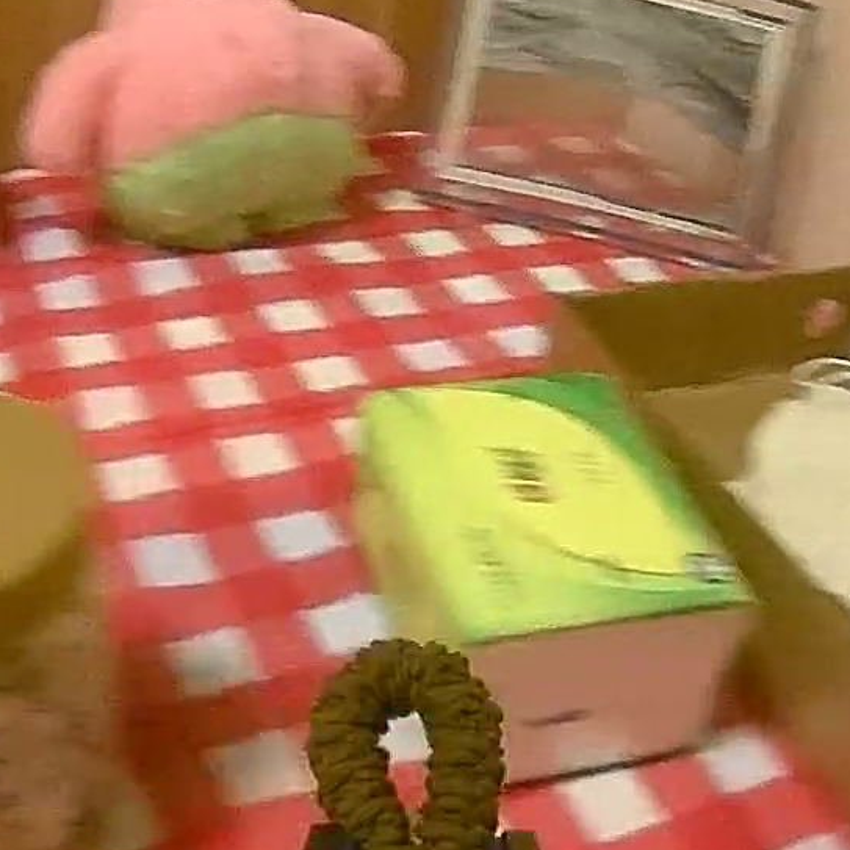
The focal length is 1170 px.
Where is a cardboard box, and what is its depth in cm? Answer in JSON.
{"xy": [525, 531], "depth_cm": 37.3}
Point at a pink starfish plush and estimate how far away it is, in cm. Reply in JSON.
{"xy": [221, 107], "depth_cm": 58.6}
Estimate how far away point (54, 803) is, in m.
0.321
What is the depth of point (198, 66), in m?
0.577
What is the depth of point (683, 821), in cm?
40.0
